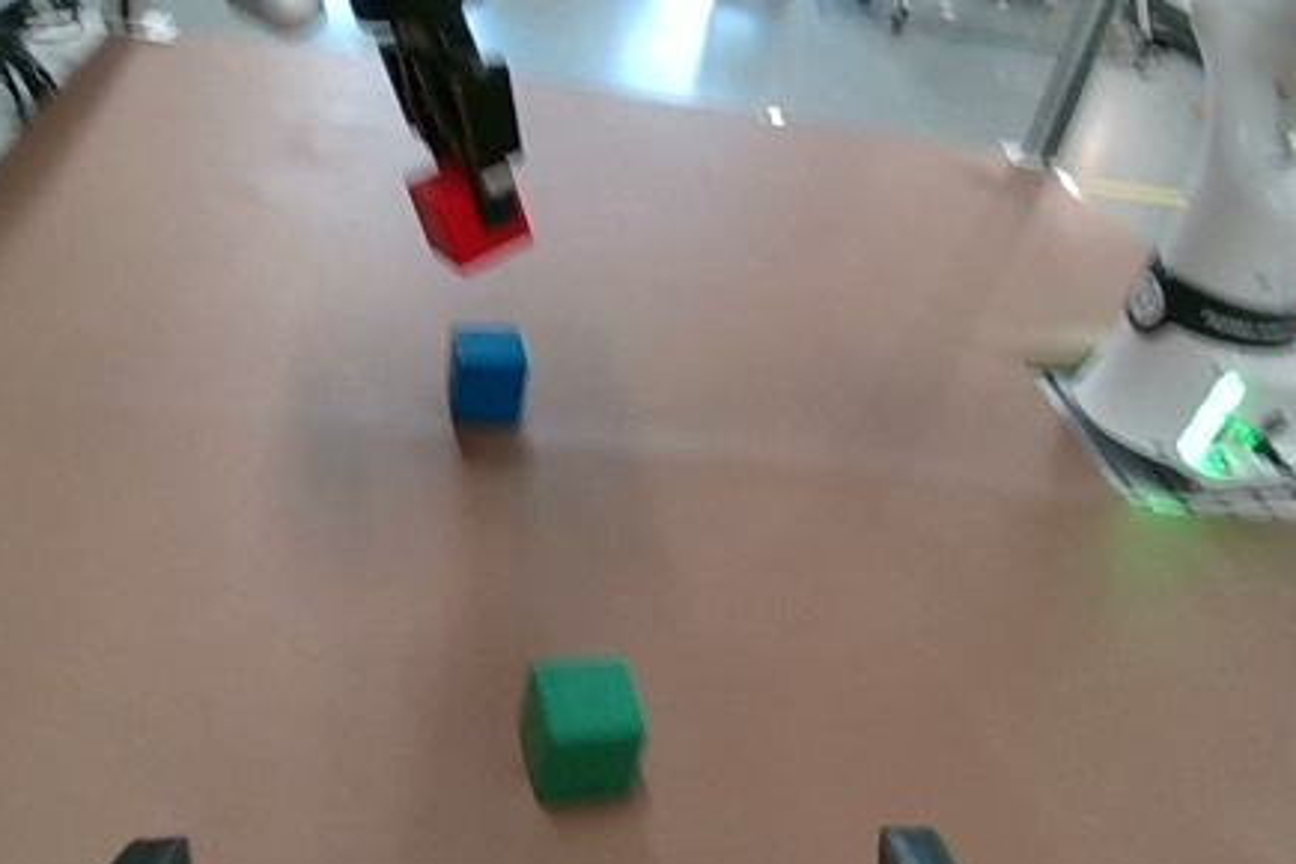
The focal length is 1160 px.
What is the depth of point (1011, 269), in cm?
125.5
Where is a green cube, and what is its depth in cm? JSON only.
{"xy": [582, 725], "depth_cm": 55.3}
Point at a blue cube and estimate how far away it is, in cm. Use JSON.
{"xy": [490, 353], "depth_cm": 80.2}
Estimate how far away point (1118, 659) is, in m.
0.741
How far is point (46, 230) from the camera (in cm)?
94.5
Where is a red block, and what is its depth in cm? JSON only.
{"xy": [463, 239], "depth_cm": 62.9}
